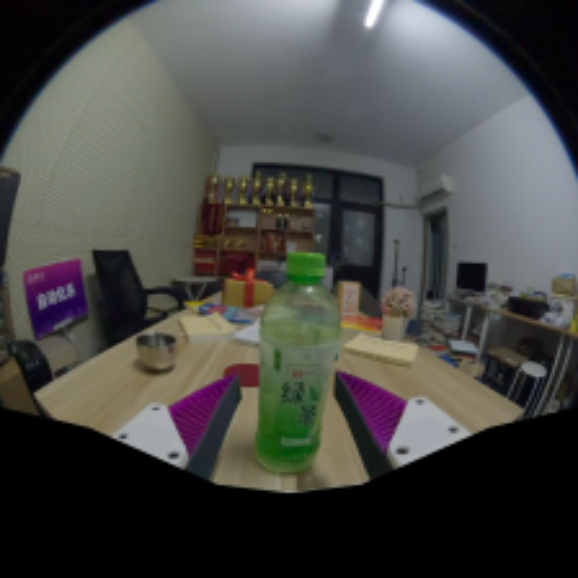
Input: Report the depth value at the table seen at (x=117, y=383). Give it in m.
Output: Approximately 0.259 metres.
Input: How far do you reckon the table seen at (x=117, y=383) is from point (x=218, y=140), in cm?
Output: approx 398.5 centimetres
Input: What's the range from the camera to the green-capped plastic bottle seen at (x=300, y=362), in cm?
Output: 13.0 centimetres.
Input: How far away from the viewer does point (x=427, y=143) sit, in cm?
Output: The camera is 238.3 centimetres from point (x=427, y=143).
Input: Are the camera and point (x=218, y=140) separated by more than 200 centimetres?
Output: Yep.
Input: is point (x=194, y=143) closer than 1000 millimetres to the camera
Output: Nope.
